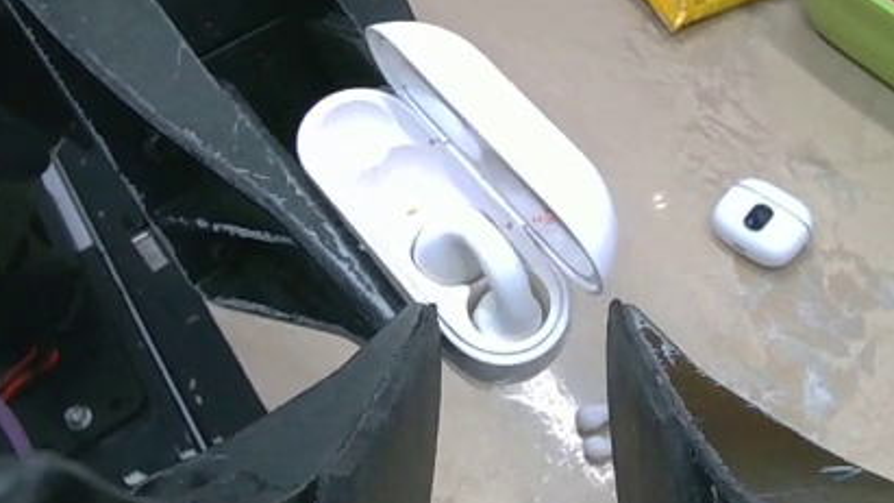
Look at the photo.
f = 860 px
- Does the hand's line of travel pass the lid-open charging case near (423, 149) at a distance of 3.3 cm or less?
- Yes
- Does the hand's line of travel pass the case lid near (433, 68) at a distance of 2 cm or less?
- No
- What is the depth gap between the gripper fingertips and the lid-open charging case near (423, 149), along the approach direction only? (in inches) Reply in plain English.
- Only counting the approach direction, the lid-open charging case near (423, 149) is forward of the fingertip plane by 1.2 in.
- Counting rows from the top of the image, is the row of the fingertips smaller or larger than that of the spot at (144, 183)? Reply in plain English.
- The row number is larger for the fingertips.
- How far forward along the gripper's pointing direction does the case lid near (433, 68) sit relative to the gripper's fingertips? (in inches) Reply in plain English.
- Depth-wise, along the approach, the case lid near (433, 68) lies in front of the fingers by 1.4 in.
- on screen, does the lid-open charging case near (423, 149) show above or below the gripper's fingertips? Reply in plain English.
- In the picture, the lid-open charging case near (423, 149) is above the gripper's fingertips.
